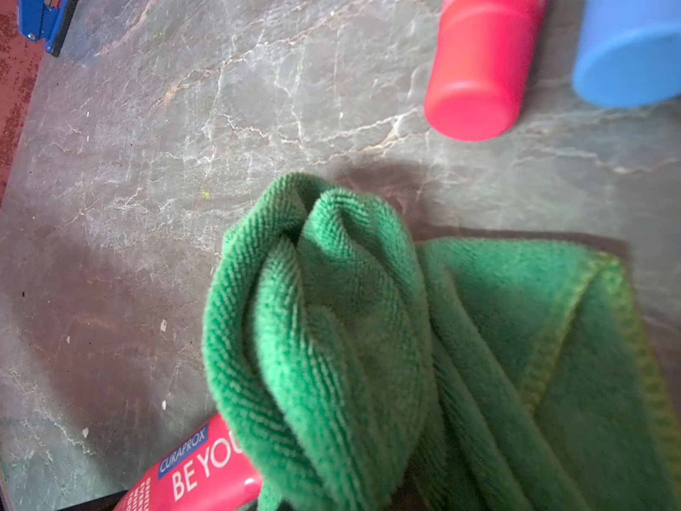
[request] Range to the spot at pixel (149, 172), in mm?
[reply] 226 millimetres
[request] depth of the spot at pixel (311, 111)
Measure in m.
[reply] 0.146 metres
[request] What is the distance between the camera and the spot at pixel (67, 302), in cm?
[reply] 27.4 centimetres
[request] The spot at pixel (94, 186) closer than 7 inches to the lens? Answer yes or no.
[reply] no
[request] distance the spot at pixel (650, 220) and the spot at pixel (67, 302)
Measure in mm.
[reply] 393 millimetres
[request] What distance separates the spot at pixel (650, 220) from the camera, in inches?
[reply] 3.0 inches
